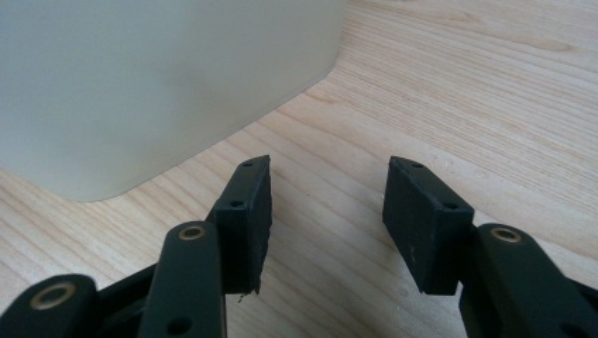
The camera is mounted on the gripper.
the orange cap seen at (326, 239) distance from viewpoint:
No orange cap visible.
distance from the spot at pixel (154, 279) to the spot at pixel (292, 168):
0.073 m.
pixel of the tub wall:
(154, 85)
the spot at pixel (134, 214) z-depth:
0.110 m.
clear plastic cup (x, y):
Not found.
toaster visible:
No.
